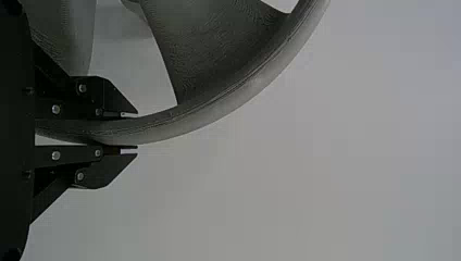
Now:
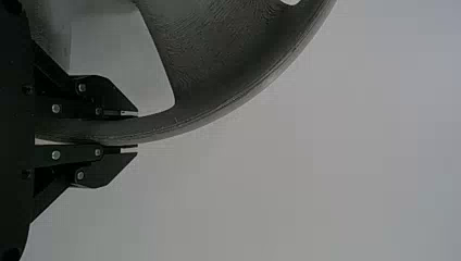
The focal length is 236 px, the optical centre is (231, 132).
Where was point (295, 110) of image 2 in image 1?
[289, 147]
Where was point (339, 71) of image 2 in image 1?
[329, 114]
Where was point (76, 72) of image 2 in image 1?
hidden
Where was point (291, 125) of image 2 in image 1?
[287, 160]
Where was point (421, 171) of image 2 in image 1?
[409, 206]
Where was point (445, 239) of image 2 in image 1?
out of view
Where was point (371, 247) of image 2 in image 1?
out of view
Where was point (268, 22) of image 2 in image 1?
moved
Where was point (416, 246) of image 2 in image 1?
out of view
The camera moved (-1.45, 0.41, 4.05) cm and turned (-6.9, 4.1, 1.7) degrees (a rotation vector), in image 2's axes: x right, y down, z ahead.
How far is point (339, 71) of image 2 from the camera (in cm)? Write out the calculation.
Match in image 1: (329, 114)
Lens distortion: small
Without the rotation = (329, 114) rotated by (6.9, -4.1, -1.7) degrees = (310, 83)
Shift in x = 310 - 339 = -29 px
Pixels from centre = 310 - 231 = 79 px
Depth = (focal length * move right - pixels from centre * move ahead) / shift = (236 * (-1.45) - 79 * 4.05) / (-29) = (-342.2 - 319.95) / (-29) = -662.15 / (-29) = 22.8 cm
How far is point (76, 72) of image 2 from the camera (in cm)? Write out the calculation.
Match in image 1: hidden, so can't triangulate
Estimated depth ~ 20.2 cm
